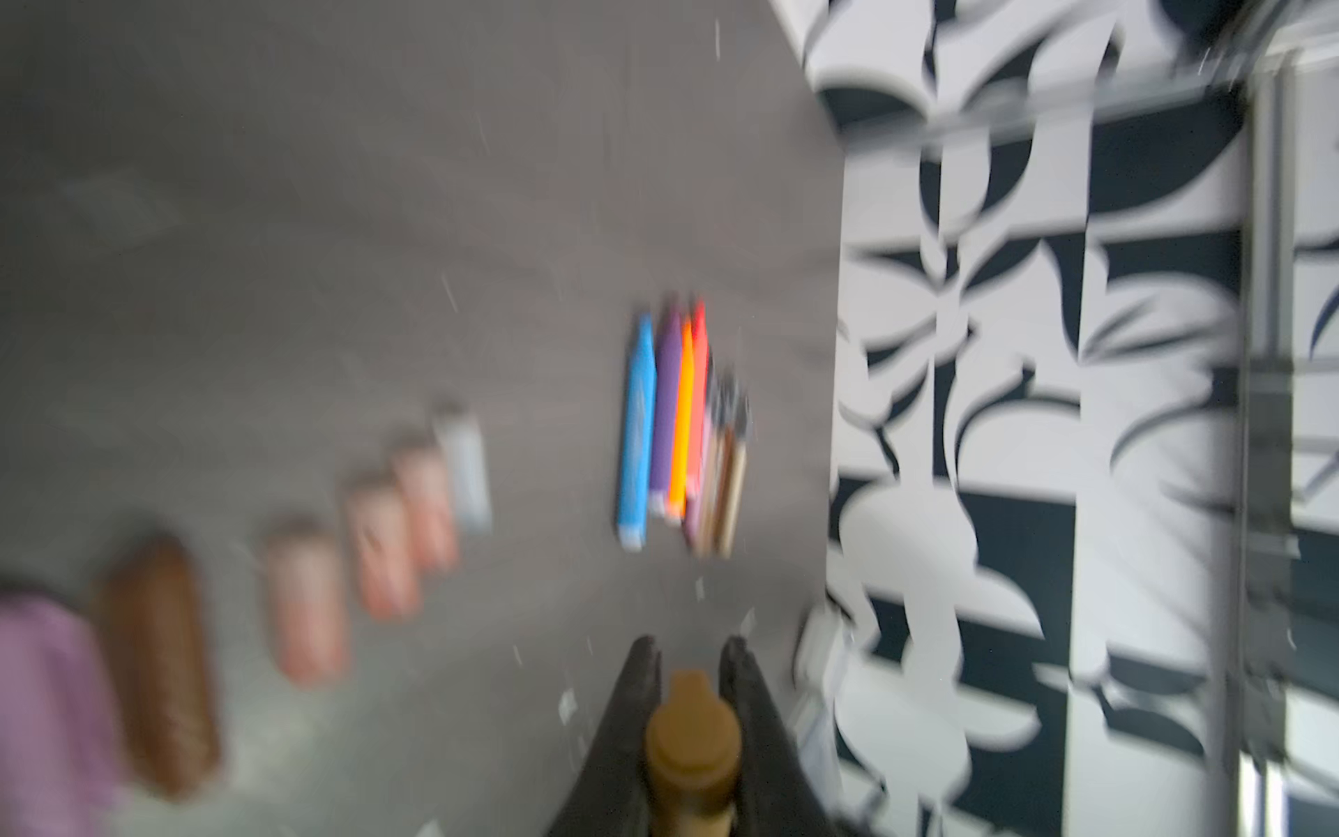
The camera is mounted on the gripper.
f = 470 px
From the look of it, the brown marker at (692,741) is 6.4 cm from the camera.
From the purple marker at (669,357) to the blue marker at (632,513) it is 9.0 cm.
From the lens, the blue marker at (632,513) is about 26.2 cm away.
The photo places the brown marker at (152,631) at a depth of 10.8 cm.
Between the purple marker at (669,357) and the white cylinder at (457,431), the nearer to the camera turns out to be the white cylinder.
